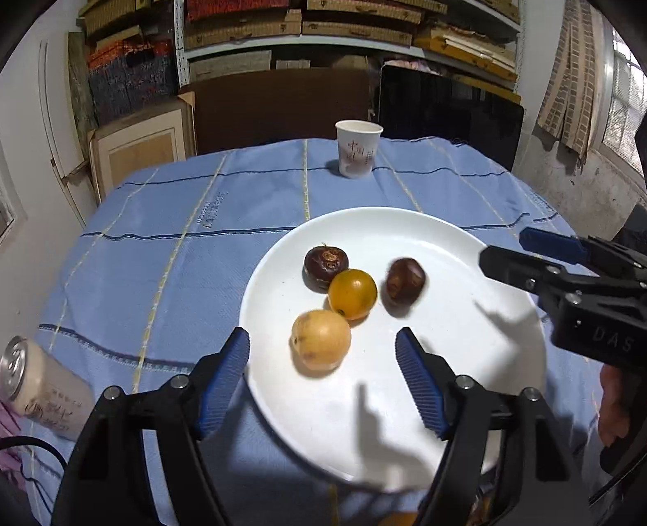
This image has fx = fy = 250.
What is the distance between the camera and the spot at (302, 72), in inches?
35.6
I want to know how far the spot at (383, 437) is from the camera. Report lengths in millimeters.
132
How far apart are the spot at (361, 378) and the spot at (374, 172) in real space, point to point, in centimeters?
34.2
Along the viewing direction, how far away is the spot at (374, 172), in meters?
0.406
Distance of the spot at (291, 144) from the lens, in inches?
18.5
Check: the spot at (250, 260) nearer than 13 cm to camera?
Nope.
